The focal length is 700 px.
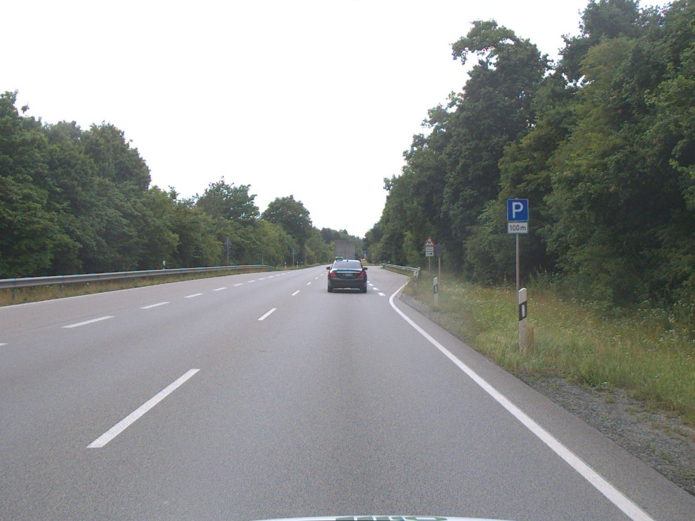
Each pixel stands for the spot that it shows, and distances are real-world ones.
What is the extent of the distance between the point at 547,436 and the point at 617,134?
15.1m

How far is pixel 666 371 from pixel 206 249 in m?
57.1

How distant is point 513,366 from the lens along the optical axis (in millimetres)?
9962

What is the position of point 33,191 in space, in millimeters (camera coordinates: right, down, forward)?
(-14865, -3106, 33333)

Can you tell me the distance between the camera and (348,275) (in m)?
30.7

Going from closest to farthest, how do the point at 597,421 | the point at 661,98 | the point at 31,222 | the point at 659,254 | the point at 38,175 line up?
the point at 597,421
the point at 661,98
the point at 659,254
the point at 31,222
the point at 38,175

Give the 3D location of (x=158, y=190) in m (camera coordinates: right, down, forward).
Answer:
(-14.05, -4.99, 52.25)

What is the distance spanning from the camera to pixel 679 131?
16.1 meters

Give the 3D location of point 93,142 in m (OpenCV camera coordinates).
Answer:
(-15.81, -7.02, 43.79)

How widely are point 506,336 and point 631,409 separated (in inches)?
185

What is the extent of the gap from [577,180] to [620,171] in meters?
1.51

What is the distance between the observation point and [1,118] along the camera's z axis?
108 feet

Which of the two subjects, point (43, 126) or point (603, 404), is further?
point (43, 126)

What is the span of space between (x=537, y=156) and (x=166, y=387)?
28597 mm

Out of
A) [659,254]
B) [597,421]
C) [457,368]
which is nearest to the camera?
[597,421]

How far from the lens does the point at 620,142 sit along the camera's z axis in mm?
19965

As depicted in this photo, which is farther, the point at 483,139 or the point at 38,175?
the point at 483,139

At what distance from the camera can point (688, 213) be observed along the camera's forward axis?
18.4 metres

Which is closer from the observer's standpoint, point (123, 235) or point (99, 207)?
point (99, 207)

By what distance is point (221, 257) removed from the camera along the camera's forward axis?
246ft

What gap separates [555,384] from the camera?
28.9 feet

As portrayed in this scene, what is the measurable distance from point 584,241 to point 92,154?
30846mm

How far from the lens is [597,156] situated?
67.4 feet
